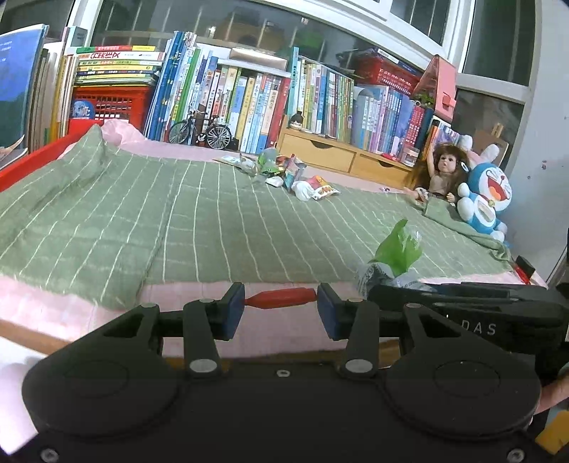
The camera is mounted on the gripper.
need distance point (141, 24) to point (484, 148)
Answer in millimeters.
1299 mm
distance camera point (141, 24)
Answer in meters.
0.646 m
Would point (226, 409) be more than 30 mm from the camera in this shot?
yes
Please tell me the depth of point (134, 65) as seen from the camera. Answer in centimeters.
48.7 cm
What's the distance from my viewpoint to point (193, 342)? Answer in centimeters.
6.8 cm
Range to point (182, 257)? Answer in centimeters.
24.2 cm
